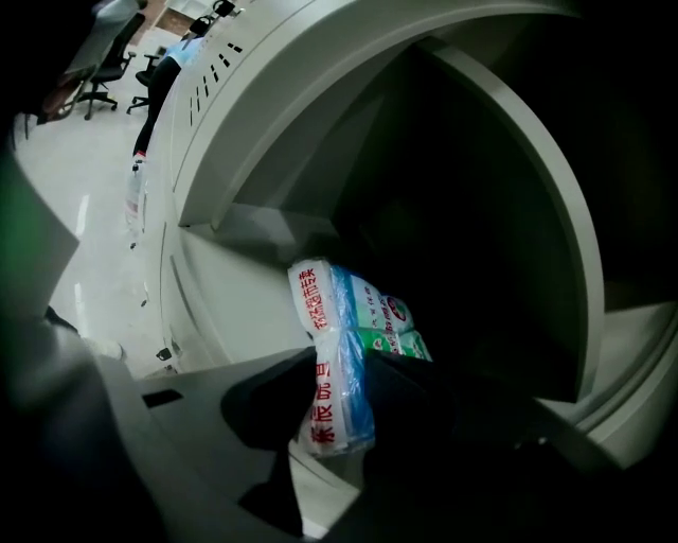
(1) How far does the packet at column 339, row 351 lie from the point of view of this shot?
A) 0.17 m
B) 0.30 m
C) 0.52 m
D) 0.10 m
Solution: D) 0.10 m
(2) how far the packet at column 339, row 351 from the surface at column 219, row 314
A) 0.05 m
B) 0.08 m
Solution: B) 0.08 m
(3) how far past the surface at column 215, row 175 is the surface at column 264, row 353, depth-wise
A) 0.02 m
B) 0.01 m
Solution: A) 0.02 m
